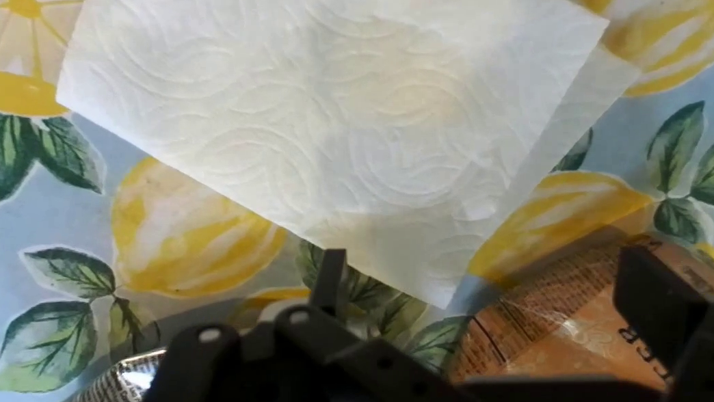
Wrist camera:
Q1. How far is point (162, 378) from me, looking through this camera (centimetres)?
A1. 9.7cm.

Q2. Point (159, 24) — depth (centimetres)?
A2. 20.1cm.

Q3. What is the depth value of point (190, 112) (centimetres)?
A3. 21.1cm.

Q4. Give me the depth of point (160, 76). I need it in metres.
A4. 0.206m.

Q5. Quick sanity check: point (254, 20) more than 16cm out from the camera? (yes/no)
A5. Yes.

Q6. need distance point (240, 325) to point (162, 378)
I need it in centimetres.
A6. 14.7cm.

